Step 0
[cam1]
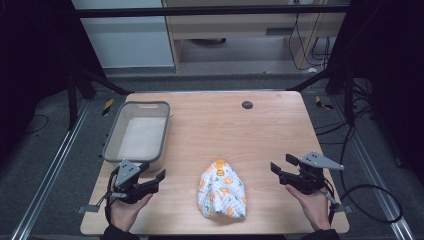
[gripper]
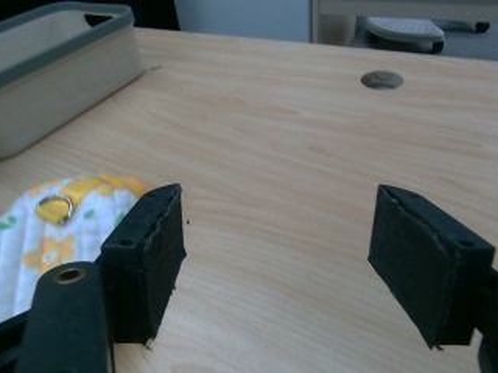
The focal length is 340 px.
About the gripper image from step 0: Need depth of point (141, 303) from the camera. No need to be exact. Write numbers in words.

Seven centimetres.

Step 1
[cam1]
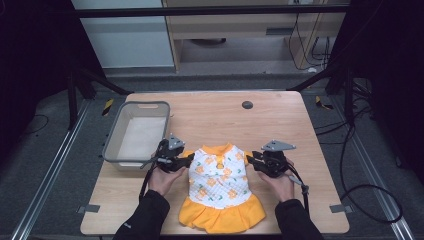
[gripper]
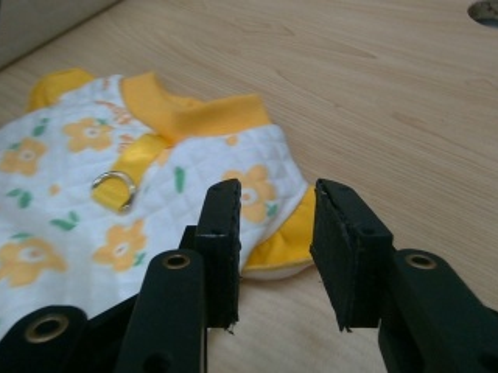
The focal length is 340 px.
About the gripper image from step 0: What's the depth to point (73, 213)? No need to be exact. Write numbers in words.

Twenty-two centimetres.

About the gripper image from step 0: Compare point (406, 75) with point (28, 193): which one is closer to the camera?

Point (28, 193).

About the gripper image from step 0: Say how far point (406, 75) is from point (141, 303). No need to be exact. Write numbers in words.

Forty-three centimetres.

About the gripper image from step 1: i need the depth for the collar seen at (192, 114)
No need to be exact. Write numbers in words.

Nineteen centimetres.

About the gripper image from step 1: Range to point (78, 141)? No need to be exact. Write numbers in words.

Twenty centimetres.

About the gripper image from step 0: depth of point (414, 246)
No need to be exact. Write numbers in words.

Eight centimetres.

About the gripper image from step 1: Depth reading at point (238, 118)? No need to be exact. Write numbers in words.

Eighteen centimetres.

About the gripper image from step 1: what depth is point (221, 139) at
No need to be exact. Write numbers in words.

Eighteen centimetres.

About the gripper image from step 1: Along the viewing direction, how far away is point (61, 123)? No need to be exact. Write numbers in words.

Twenty-one centimetres.

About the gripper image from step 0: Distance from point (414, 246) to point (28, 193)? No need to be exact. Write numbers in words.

Twenty-six centimetres.

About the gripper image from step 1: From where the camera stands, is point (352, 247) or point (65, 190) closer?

Point (352, 247).

